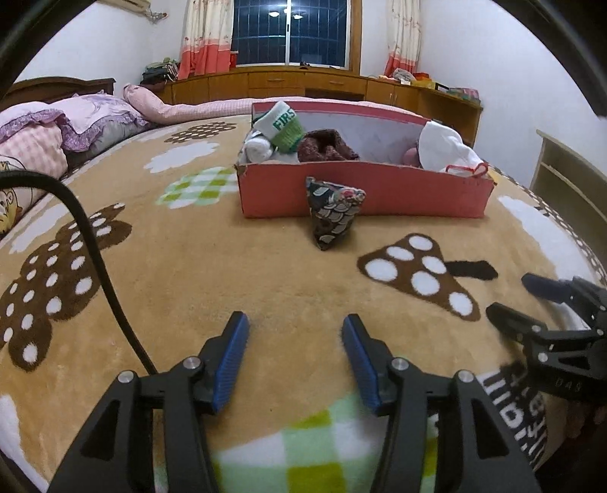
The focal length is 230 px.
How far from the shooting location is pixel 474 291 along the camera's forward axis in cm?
13.2

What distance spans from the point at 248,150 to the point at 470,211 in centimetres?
24.8

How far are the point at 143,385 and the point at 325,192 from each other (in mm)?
153

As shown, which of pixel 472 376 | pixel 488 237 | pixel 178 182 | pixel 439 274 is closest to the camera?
pixel 472 376

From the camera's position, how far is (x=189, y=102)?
169.6cm

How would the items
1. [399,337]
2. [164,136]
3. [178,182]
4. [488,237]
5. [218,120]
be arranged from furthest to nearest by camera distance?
[218,120] > [164,136] > [178,182] > [488,237] > [399,337]

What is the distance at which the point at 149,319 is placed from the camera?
11.5 centimetres

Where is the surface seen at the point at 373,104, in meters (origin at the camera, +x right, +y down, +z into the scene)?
(0.391, -0.757, 0.897)

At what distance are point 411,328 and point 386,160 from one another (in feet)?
0.971

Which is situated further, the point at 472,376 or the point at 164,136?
the point at 164,136

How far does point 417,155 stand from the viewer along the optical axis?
0.279 m

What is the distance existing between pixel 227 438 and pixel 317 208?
147 mm

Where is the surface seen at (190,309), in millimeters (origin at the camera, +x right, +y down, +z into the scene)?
(-59, 29, 122)

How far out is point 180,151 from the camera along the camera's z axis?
412 mm

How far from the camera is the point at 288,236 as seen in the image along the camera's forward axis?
174 mm

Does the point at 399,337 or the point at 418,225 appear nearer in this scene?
the point at 399,337

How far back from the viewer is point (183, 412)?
0.052 metres

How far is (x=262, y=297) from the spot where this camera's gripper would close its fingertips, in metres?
0.022

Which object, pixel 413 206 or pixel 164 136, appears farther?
pixel 164 136

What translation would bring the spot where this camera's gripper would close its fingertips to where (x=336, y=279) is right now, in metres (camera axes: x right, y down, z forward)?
(0.027, -0.022, 0.012)

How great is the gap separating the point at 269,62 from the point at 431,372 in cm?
295.5

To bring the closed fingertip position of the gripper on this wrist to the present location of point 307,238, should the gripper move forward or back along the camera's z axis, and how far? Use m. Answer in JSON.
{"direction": "forward", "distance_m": 0.042}

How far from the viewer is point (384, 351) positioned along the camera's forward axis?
0.084 metres

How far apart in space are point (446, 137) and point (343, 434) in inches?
10.96

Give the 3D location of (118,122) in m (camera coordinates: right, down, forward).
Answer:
(-0.698, -0.550, 0.608)

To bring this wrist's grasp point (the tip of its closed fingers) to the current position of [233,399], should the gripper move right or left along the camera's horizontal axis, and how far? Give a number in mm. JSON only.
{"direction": "left", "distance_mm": 26}

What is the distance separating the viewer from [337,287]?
13.8 cm
